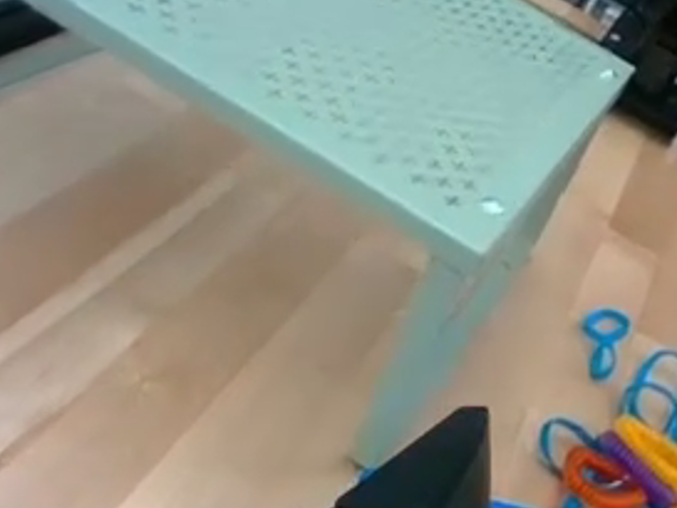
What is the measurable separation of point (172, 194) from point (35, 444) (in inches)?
6.84

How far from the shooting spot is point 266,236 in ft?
1.620

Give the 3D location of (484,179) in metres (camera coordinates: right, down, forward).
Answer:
(0.061, -0.031, 0.332)

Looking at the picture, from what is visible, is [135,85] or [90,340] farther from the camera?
[135,85]

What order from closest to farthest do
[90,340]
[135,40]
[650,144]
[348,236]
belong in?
[135,40]
[90,340]
[348,236]
[650,144]

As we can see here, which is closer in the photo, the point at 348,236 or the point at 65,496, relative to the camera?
the point at 65,496

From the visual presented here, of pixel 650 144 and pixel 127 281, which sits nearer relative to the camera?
pixel 127 281

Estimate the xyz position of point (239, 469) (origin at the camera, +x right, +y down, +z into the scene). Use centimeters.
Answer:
(-4.4, 10.0, 38.2)

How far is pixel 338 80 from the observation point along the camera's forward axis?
34.9 centimetres

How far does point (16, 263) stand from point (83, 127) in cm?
11.4

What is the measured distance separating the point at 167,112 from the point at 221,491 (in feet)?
0.872

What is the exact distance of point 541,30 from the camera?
455mm

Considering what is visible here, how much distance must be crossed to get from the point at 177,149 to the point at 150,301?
122 millimetres

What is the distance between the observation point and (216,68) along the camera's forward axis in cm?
32.6

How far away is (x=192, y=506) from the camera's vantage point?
1.194ft

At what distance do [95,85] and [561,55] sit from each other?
0.288 meters

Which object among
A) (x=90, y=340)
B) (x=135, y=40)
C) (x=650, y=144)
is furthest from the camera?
(x=650, y=144)

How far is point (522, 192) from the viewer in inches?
13.19

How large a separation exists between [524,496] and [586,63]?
0.246m

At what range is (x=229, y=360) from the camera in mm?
424

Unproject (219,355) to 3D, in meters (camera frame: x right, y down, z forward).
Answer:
(-0.057, 0.052, 0.425)

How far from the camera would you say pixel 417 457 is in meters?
0.088

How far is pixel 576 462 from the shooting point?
1.386 feet
